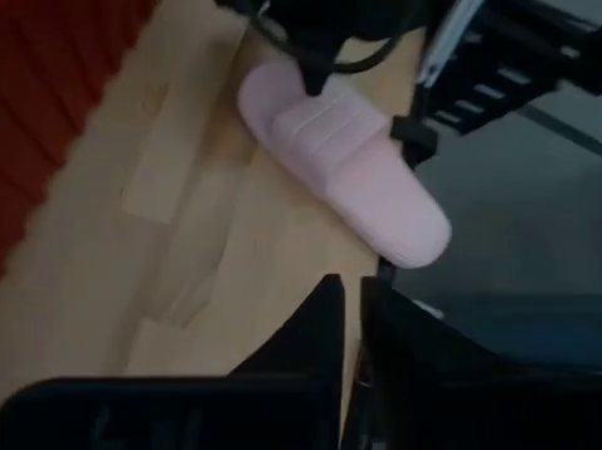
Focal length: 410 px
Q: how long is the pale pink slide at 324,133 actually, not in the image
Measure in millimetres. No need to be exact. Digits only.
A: 267
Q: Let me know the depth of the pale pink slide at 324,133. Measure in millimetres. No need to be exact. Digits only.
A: 393
